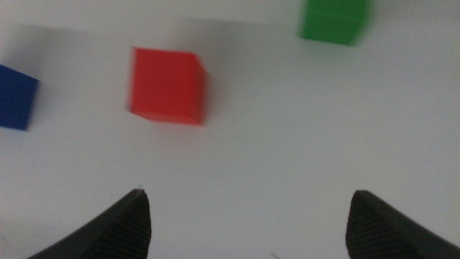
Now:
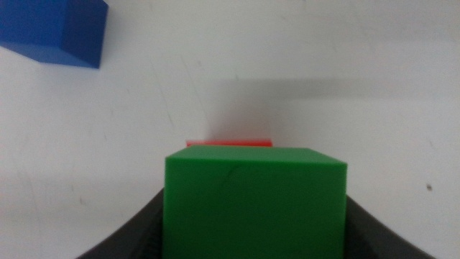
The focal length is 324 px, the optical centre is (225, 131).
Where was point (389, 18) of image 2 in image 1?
[255, 107]
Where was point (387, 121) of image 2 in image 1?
[241, 189]
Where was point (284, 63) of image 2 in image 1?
[171, 134]
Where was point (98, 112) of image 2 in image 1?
[22, 158]
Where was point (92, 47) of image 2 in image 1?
[20, 109]
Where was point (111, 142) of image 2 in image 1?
[29, 183]
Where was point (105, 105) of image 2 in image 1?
[28, 153]
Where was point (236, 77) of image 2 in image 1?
[132, 141]
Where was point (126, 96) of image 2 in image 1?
[45, 147]
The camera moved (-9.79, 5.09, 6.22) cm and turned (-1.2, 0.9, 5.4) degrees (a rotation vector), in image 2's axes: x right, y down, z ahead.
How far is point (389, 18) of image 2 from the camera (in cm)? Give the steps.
Match in image 1: (255, 107)
Lens distortion: small
With the camera's turn undone = (255, 107) rotated by (1.2, -0.9, -5.4) degrees = (247, 98)
Parallax in x = 247 - 389 = -142 px
Pixels from centre = 247 - 225 = 22 px
Depth = (focal length * move right - pixels from centre * move ahead) / parallax = (324 * (-9.79) - 22 * 6.22) / (-142) = (-3171.96 - 136.84) / (-142) = -3308.8 / (-142) = 23.3 cm
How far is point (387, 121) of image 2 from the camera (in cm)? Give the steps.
Match in image 1: (241, 189)
Lens distortion: small
With the camera's turn undone = (241, 189) rotated by (1.2, -0.9, -5.4) degrees = (241, 180)
Parallax in x = 241 - 387 = -146 px
Pixels from centre = 241 - 225 = 16 px
Depth = (focal length * move right - pixels from centre * move ahead) / parallax = (324 * (-9.79) - 16 * 6.22) / (-146) = (-3171.96 - 99.52) / (-146) = -3271.48 / (-146) = 22.4 cm
